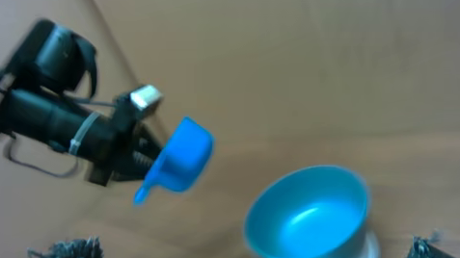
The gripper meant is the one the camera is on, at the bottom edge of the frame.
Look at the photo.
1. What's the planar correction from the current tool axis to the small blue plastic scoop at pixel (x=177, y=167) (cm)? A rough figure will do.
9 cm to the left / 9 cm down.
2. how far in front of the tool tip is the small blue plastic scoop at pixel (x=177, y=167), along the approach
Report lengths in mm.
223 mm.
